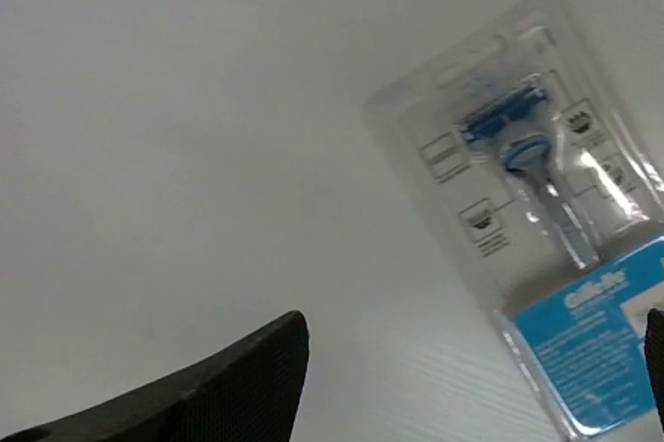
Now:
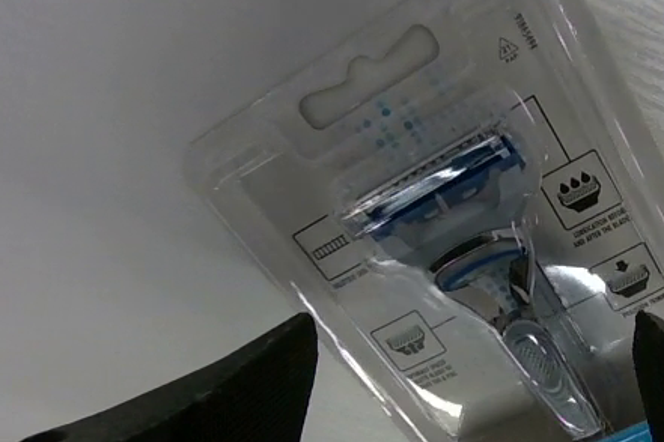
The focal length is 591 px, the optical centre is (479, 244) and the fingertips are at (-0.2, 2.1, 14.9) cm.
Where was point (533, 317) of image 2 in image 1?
[556, 187]
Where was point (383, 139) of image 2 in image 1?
[474, 93]
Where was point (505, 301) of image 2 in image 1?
[540, 175]
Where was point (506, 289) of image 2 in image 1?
[541, 167]
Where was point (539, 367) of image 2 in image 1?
[559, 214]
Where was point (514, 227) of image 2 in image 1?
[545, 131]
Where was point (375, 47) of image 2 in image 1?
[474, 45]
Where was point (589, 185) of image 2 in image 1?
[585, 118]
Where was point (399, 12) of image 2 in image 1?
[487, 29]
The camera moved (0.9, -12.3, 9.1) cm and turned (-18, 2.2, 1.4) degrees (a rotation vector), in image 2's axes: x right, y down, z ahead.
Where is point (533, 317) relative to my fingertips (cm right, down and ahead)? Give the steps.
In image 1: (556, 187)
Lens distortion: small
Corrected for the turn = (556, 187) rotated by (18, -2.2, -1.4) degrees = (534, -14)
Parallax in y = -14 - 317 = -331 px
Pixels from centre = -14 - 244 = -258 px
Depth = (focal length * move down - pixels from centre * move ahead) / parallax = (591 * (-12.3) - (-258) * 9.1) / (-331) = (-7269.3 - (-2347.8)) / (-331) = -4921.5 / (-331) = 14.9 cm
Right of the camera = (x - centre x) * depth / focal length = (533 - 479) * 14.9 / 591 = 1.4 cm
Down from the camera = (y - centre y) * depth / focal length = (317 - 244) * 14.9 / 591 = 1.8 cm
From the fingertips = (right, down, depth) - fingertips = (1.4, 1.8, 14.9) - (-0.2, 2.1, 14.9) = (1.6, -0.3, 0.0) cm
Between the fingers? yes
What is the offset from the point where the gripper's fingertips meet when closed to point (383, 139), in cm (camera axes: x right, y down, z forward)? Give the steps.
In image 1: (474, 93)
Lens distortion: small
Corrected for the turn = (474, 93) rotated by (18, -2.2, -1.4) degrees = (442, -130)
Parallax in y = -130 - 139 = -269 px
Pixels from centre = -130 - 244 = -374 px
Depth = (focal length * move down - pixels from centre * move ahead) / parallax = (591 * (-12.3) - (-374) * 9.1) / (-269) = (-7269.3 - (-3403.4)) / (-269) = -3865.9 / (-269) = 14.4 cm
Right of the camera = (x - centre x) * depth / focal length = (383 - 479) * 14.4 / 591 = -2.3 cm
Down from the camera = (y - centre y) * depth / focal length = (139 - 244) * 14.4 / 591 = -2.6 cm
From the fingertips = (right, down, depth) - fingertips = (-2.3, -2.6, 14.4) - (-0.2, 2.1, 14.9) = (-2.1, -4.7, -0.5) cm
Between the fingers? no
